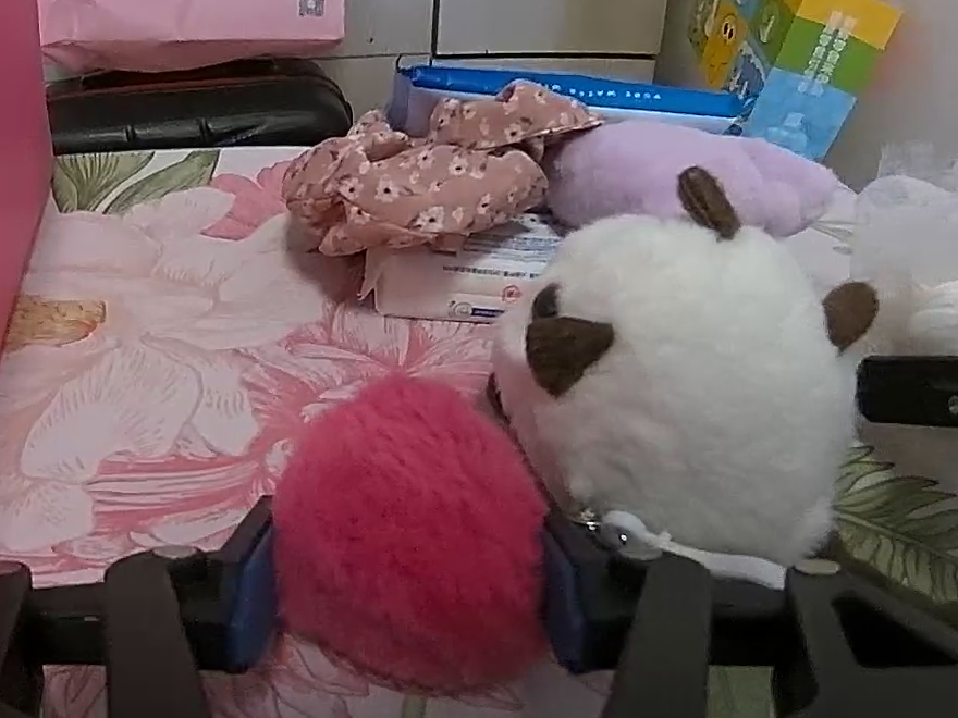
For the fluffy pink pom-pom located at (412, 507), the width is 1.8 inches.
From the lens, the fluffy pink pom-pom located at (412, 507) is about 5.1 inches away.
